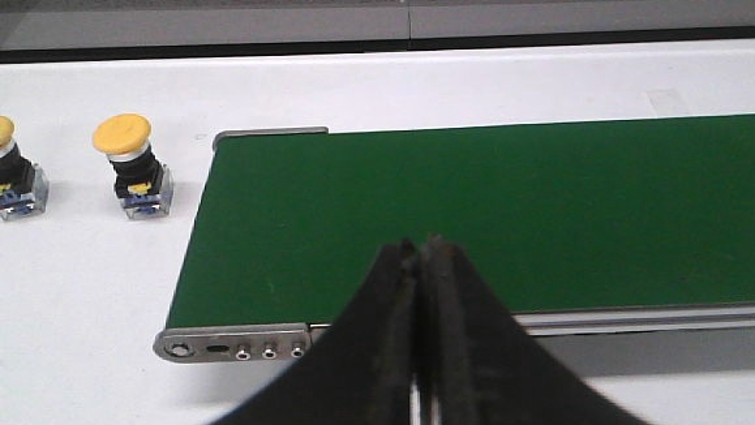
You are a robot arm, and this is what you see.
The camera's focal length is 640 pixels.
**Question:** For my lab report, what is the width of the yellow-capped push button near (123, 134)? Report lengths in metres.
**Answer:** ~0.037 metres

